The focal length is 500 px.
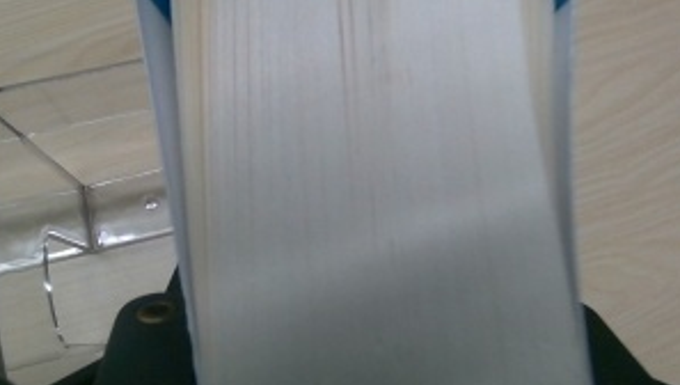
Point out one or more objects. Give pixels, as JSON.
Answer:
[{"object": "transparent stand", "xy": [14, 211]}]

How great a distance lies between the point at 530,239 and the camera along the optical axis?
65 mm

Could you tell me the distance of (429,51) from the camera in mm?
66

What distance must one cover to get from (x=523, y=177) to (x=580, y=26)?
0.368 meters

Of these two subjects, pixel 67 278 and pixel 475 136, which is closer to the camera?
pixel 475 136

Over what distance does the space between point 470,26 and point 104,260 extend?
27.3 centimetres

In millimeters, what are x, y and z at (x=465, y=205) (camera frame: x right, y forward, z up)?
(15, 64, -2)

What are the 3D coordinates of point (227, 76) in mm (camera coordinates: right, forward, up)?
(-14, 62, 15)

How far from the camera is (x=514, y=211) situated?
65 millimetres

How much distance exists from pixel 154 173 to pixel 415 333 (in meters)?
0.269

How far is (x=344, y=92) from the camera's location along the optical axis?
6.4 centimetres

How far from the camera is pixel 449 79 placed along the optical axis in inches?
2.59

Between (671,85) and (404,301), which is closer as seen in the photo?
(404,301)

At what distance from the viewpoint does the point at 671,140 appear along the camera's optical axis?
367mm

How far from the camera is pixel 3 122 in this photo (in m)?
0.189

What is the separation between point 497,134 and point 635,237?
12.89 inches

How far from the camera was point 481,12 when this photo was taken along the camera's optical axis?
0.220 feet

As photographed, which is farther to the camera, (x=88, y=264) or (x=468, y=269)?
(x=88, y=264)
